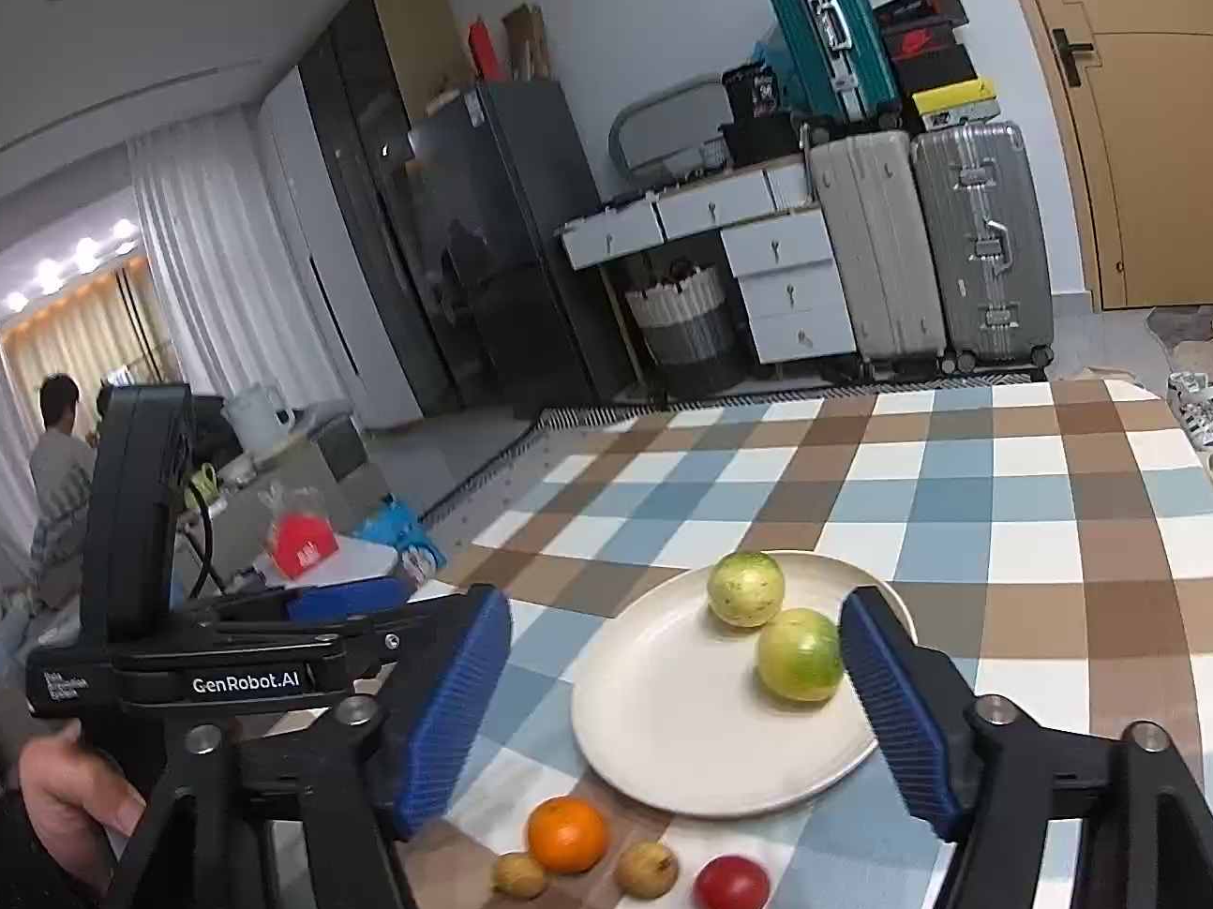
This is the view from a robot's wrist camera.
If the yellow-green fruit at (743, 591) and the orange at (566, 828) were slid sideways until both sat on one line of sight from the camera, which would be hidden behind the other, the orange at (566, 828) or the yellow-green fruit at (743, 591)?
the yellow-green fruit

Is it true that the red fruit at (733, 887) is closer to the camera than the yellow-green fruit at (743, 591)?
yes

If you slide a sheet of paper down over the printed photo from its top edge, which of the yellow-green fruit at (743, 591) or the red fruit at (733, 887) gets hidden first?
the yellow-green fruit

